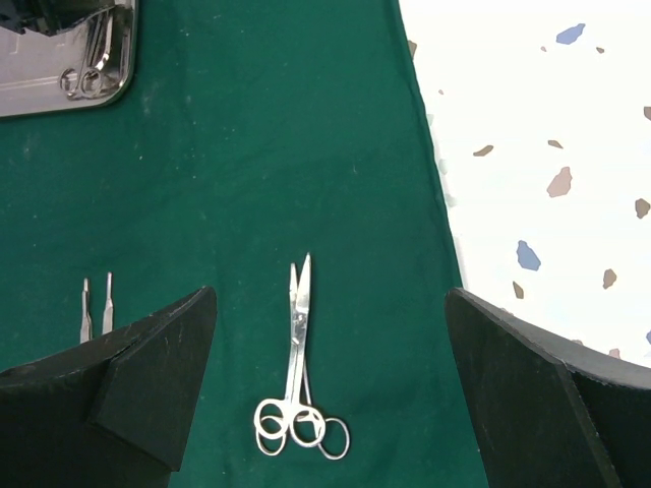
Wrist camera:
Query: How far ahead, along the approach direction, is the cloth @ (265, 141) from the gripper fingers? Use mm. No need to be exact.
Result: Around 188 millimeters forward.
Query: Is the scissor-like instrument @ (297, 412) beyond where the jaws end up after a 30 millimeters advance along their pointing direction? Reply YES or NO.
Result: NO
Query: The cloth @ (265, 141) sits on which side of the fingers, left or right?
Result: Looks like left.
